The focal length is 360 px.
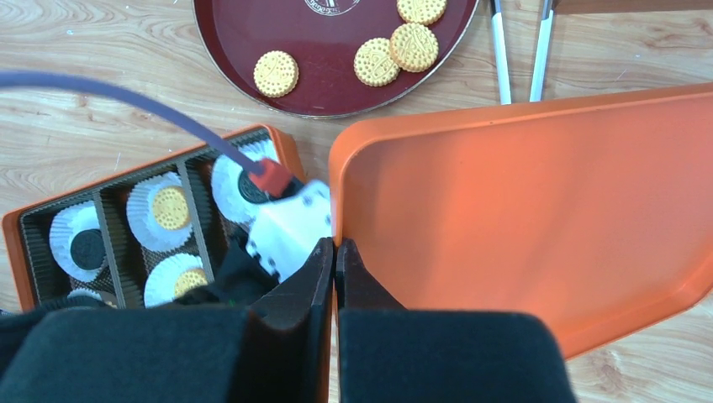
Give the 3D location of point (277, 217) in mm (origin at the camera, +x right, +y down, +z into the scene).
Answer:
(-47, 12, 224)

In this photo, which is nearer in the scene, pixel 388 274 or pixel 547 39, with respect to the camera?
pixel 388 274

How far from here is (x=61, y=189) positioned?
438mm

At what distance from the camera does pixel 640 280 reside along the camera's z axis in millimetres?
245

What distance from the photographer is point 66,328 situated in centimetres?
3.2

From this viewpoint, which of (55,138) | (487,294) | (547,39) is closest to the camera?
(487,294)

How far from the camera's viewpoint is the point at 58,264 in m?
0.41

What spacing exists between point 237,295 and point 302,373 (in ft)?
0.65

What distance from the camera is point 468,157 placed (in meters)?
0.15

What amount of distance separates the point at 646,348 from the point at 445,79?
0.31 meters

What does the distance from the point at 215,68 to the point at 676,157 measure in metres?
0.41

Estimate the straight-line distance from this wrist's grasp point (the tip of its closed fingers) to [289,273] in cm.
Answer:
10.7

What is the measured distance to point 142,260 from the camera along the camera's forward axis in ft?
1.33

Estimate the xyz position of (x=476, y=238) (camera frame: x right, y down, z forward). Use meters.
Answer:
(0.060, 0.019, 0.175)

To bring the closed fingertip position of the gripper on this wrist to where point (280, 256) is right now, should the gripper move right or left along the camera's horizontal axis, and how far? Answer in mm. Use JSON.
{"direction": "left", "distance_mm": 43}

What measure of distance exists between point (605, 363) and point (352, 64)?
1.241ft

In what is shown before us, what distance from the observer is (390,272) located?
169 millimetres

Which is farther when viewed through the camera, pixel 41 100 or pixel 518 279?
pixel 41 100

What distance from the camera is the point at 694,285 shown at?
10.32 inches

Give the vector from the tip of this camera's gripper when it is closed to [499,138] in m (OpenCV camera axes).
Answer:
(0.067, -0.045, 0.001)

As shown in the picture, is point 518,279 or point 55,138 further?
point 55,138

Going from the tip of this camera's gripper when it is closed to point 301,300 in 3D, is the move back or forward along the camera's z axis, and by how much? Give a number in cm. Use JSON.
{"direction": "back", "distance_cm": 6.7}

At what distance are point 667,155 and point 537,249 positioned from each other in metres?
0.08

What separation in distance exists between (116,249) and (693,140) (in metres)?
0.48

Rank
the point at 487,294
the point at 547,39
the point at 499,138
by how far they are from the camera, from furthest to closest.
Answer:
the point at 547,39
the point at 487,294
the point at 499,138

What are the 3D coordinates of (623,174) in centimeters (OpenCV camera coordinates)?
(14.0, -1.3, 18.5)

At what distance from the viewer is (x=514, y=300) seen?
0.695ft
